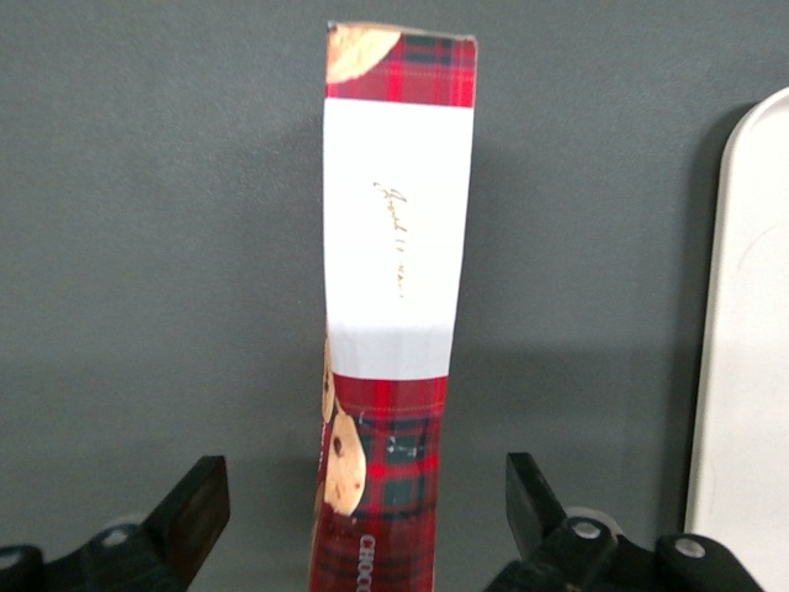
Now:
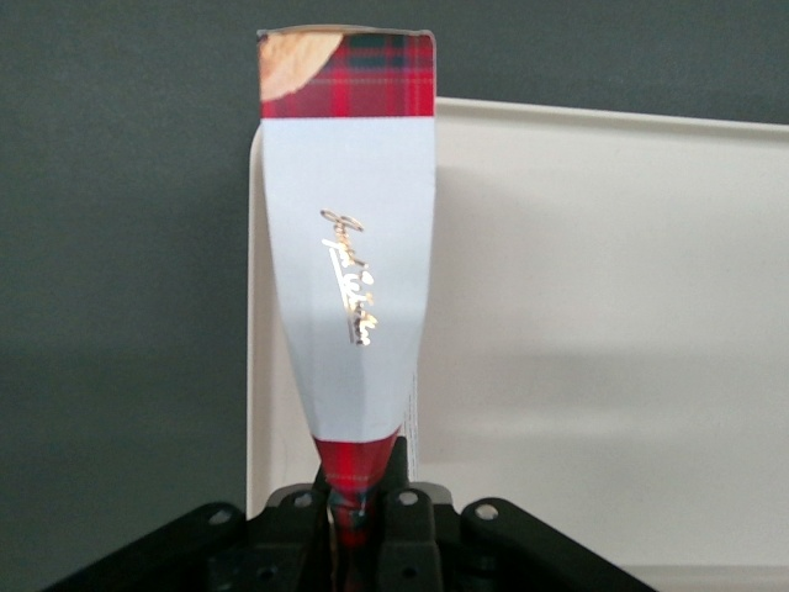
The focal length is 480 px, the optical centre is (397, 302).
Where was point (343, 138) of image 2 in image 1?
moved
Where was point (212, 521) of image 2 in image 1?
on the gripper
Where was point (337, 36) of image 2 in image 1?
moved
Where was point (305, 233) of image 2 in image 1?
moved
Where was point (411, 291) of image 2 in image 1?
moved
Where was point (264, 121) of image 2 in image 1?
moved
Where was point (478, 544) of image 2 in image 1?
on the gripper
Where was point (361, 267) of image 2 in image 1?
moved
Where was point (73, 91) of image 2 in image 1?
[526, 99]
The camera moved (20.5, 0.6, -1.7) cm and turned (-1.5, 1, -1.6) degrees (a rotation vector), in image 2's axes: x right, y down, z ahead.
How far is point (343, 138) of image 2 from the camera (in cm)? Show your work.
Same point in image 1: it moved, so can't triangulate
Depth by eye ≈ 10.3 cm
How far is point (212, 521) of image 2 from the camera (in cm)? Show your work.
Same point in image 1: it moves with the camera, so can't triangulate
Depth by eye ≈ 10.6 cm
